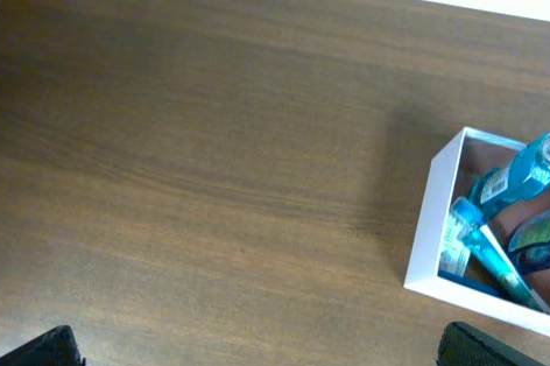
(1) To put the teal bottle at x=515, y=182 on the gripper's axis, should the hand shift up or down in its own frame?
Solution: down
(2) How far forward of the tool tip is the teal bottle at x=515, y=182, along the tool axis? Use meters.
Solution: 0.309 m
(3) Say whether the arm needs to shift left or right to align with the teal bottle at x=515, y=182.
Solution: right
